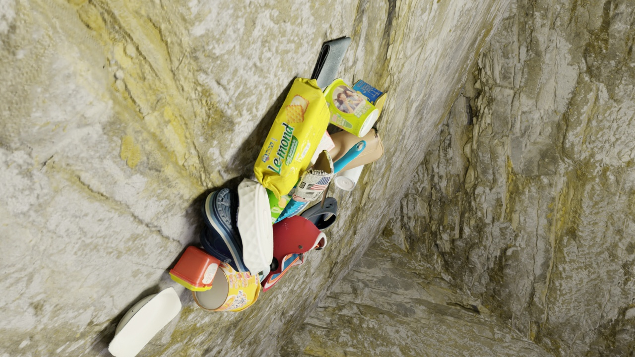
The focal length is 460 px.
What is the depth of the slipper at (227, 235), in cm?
95.6
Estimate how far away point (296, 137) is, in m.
0.913
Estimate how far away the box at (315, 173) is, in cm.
103.3
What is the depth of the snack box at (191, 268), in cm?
96.2
